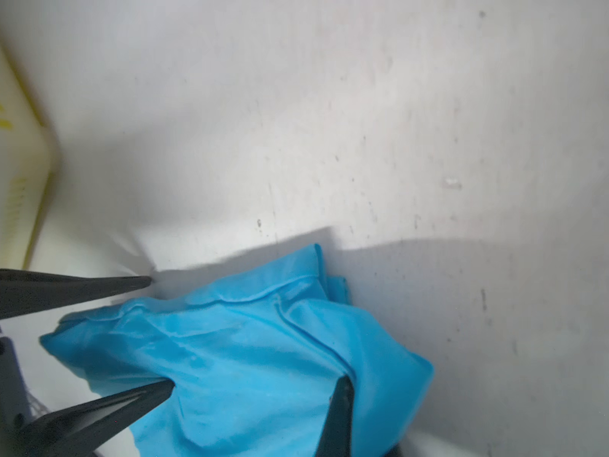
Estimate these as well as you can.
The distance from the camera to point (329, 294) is 8.9 cm.
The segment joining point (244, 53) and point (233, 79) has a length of 0.9 cm.
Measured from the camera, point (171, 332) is 13.3 cm away.
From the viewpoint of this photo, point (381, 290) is 8.0 cm away.
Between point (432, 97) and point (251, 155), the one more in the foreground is point (432, 97).
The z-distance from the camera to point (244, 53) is 8.9 cm.
